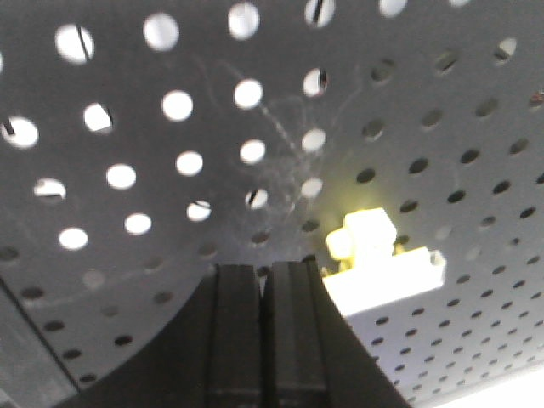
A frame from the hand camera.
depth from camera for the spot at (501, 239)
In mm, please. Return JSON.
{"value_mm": 166}
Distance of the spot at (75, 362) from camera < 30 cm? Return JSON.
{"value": true}
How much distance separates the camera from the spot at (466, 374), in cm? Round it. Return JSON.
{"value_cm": 24}
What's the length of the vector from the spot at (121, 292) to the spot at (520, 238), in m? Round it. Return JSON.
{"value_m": 0.15}
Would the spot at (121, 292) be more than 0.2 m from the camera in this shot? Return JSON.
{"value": false}
